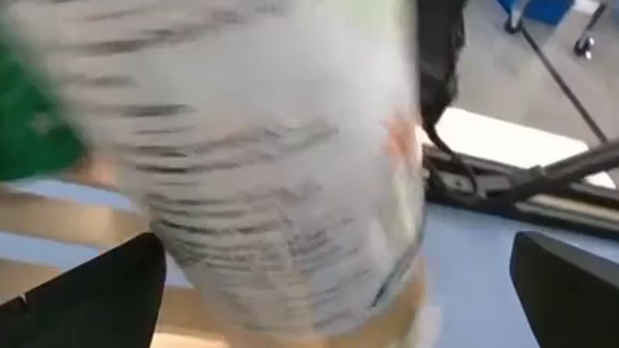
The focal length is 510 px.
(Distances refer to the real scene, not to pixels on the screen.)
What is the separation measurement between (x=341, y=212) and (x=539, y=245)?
42 millimetres

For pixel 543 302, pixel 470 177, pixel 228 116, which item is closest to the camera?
pixel 228 116

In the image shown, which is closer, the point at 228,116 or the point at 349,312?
the point at 228,116

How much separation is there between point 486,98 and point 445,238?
2.141m

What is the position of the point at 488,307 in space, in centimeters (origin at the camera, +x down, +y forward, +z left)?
(11.0, 42.8, -14.7)

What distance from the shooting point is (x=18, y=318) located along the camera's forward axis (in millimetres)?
66

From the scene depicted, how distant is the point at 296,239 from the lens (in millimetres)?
85

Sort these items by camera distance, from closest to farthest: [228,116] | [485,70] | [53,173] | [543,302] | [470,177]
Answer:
[228,116], [543,302], [53,173], [470,177], [485,70]

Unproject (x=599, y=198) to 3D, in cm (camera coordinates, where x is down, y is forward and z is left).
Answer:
(2.7, 57.5, -32.0)

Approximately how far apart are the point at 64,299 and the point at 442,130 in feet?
1.763

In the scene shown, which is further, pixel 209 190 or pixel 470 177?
pixel 470 177

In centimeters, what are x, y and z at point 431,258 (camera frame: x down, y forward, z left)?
(7.3, 44.9, -10.5)

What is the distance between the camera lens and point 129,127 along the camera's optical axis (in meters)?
0.072

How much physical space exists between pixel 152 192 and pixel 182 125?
0.62 inches

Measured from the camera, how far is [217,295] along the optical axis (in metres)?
0.095

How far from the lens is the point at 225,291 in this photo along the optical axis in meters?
0.093

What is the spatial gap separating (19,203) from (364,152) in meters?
0.129

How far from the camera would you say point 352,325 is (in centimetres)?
9.9

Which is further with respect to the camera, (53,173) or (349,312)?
(53,173)

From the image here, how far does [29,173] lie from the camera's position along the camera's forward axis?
0.505 feet

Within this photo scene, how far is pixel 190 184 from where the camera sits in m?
0.077

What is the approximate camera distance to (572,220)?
54.1cm

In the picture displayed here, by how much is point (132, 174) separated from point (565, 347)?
0.080 metres
